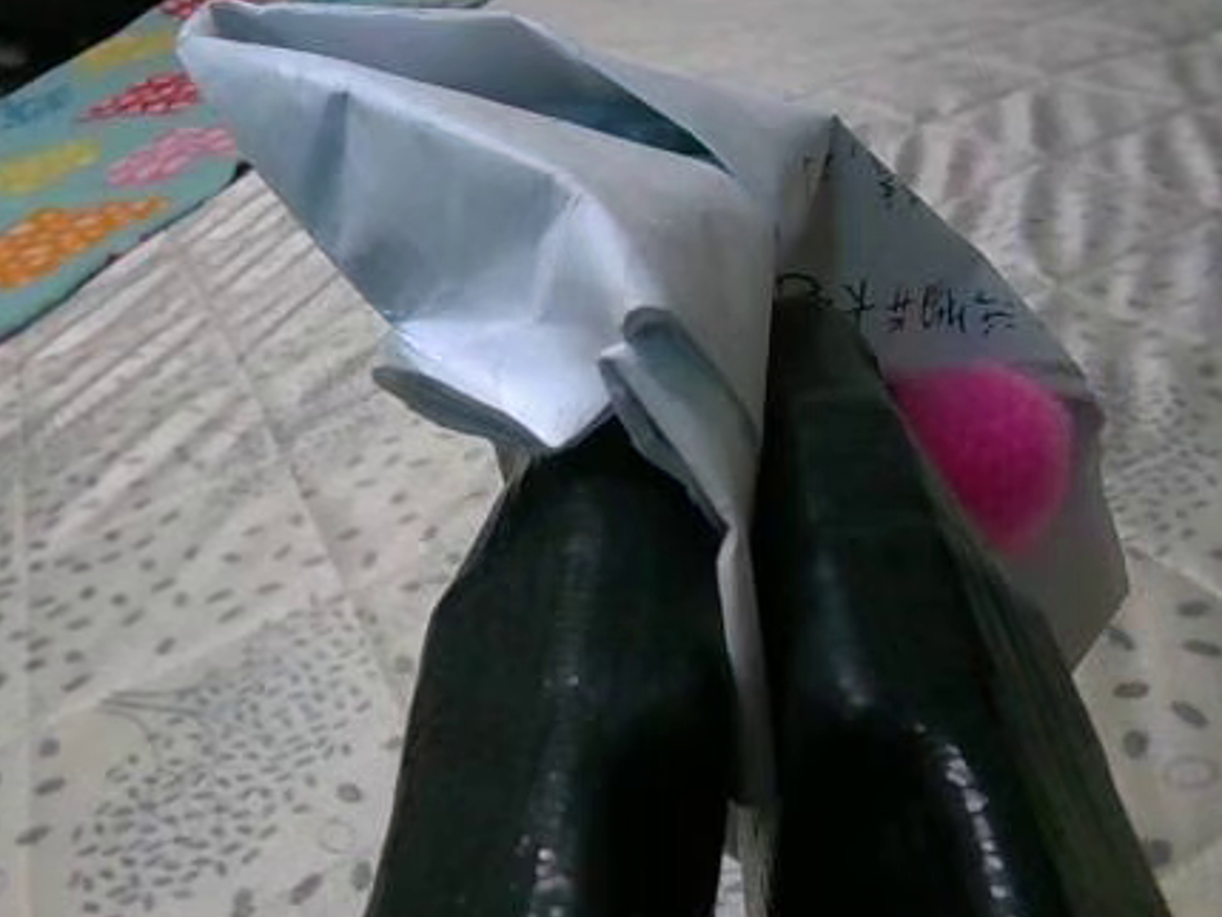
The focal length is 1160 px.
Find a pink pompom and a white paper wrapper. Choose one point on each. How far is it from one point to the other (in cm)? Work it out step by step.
Pink pompom: pixel (989, 425), depth ≈ 11.0 cm
White paper wrapper: pixel (573, 226), depth ≈ 7.1 cm
Offset across the image ≈ 4.2 cm
Depth offset = 11.0 - 7.1 = 3.9 cm
Straight-line distance = √(offset across the image² + depth offset²) = √(4.2² + 3.9²) = 5.7 cm
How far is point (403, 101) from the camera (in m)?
0.080
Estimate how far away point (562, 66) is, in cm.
8.9
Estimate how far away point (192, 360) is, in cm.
54.6
